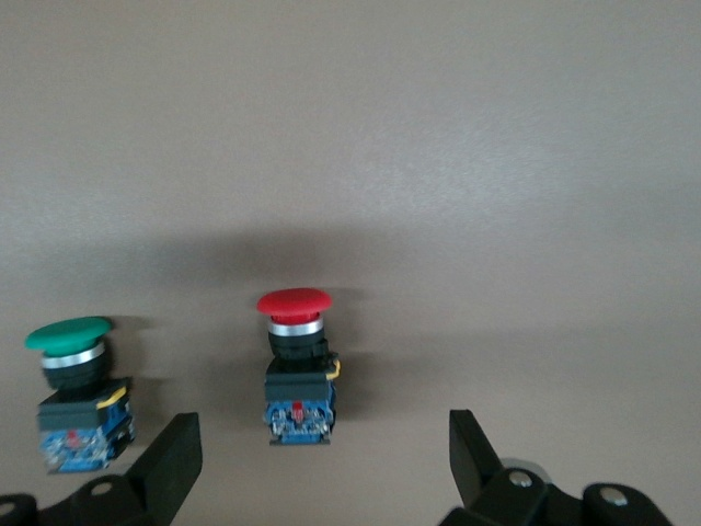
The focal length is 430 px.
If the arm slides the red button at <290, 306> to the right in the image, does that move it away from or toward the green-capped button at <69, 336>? away from
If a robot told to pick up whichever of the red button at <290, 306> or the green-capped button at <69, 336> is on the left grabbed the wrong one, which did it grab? the red button
